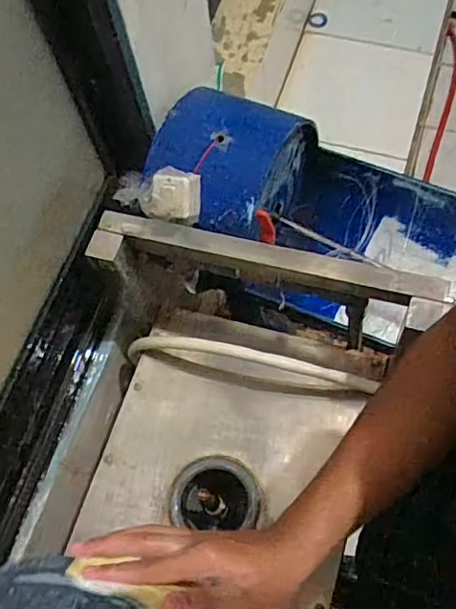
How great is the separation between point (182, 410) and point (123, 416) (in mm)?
85

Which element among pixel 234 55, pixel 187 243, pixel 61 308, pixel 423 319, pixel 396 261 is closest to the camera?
pixel 423 319

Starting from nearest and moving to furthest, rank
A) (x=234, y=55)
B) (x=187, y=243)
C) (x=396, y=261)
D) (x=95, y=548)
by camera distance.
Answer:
1. (x=95, y=548)
2. (x=187, y=243)
3. (x=396, y=261)
4. (x=234, y=55)

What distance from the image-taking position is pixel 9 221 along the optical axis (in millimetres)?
838

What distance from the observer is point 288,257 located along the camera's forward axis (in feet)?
2.266

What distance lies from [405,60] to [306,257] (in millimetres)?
1394

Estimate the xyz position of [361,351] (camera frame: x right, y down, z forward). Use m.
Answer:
(0.198, 0.070, 0.826)

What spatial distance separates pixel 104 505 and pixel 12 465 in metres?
0.150

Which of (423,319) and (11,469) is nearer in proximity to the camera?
(423,319)

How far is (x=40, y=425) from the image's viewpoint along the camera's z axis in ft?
2.739

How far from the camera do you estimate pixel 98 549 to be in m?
0.429

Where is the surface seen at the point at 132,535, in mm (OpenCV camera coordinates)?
(-76, 184, 438)

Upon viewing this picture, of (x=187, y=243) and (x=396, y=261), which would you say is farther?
(x=396, y=261)

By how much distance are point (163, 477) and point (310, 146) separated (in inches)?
22.15

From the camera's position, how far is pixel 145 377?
2.797 ft

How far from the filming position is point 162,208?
2.669 ft

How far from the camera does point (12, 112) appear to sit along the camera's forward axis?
2.542 ft

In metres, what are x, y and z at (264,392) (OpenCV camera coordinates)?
(0.055, 0.133, 0.839)

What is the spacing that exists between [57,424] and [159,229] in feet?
1.131

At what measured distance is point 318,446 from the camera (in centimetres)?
78.1

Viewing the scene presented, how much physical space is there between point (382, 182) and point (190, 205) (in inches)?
14.29

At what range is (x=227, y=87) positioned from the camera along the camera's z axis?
139.4 cm

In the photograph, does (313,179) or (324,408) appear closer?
(324,408)
